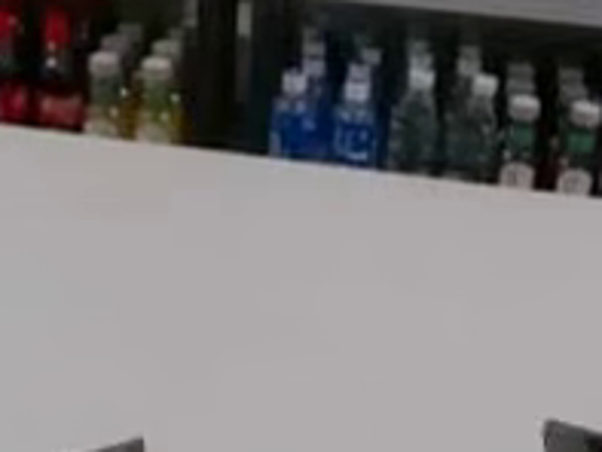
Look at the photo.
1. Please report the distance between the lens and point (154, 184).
about 53cm
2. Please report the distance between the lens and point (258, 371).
about 40cm
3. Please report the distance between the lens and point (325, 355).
about 41cm
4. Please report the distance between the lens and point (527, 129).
about 130cm
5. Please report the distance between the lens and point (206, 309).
about 44cm
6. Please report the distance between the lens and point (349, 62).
about 145cm
